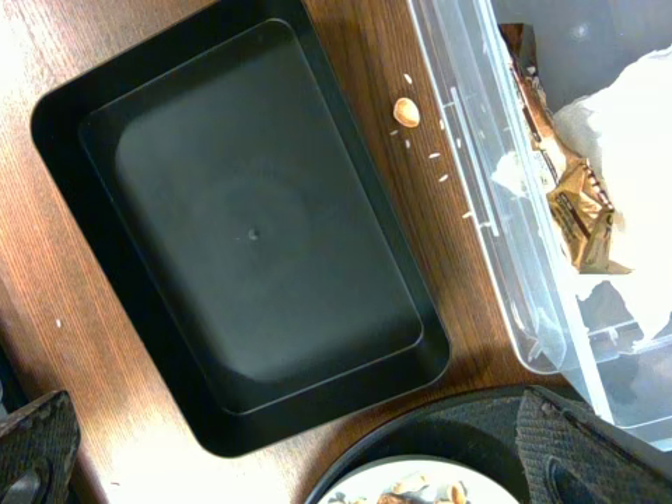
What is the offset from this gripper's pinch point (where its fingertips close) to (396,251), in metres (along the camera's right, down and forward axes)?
(0.051, -0.034, 0.230)

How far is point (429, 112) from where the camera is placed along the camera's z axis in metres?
0.31

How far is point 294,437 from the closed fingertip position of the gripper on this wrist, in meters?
0.28

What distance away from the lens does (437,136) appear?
0.31m

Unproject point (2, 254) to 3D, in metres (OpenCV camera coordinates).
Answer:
(-0.252, 0.002, 0.322)

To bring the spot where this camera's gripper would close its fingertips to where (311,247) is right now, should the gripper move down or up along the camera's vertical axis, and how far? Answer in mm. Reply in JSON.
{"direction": "up", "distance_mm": 37}

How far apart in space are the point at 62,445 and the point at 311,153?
253 millimetres

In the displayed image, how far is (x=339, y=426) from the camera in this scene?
352 mm

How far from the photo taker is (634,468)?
0.07 meters

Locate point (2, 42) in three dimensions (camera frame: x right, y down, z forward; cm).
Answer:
(-23.0, -14.5, 29.4)

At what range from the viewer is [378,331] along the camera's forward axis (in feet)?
1.11

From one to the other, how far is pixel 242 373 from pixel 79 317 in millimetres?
133

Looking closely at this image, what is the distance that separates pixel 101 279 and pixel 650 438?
0.36 metres

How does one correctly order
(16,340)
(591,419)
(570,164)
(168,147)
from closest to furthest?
(591,419), (570,164), (168,147), (16,340)

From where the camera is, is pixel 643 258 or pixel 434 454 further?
pixel 434 454

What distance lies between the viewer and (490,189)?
0.32 metres

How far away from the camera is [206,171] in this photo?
312 millimetres

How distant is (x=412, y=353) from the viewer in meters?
0.34

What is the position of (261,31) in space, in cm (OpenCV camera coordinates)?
(-5.0, -14.5, 29.5)

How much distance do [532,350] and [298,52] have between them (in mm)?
266

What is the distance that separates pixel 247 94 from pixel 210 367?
0.20 meters

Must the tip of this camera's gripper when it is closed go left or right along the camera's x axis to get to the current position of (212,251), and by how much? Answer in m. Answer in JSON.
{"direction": "left", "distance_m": 0.081}

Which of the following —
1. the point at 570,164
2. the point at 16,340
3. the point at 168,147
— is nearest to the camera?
the point at 570,164

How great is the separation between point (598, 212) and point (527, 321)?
9.4 cm

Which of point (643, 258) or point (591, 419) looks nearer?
point (591, 419)

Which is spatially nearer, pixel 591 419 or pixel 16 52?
pixel 591 419

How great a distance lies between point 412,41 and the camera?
0.985ft
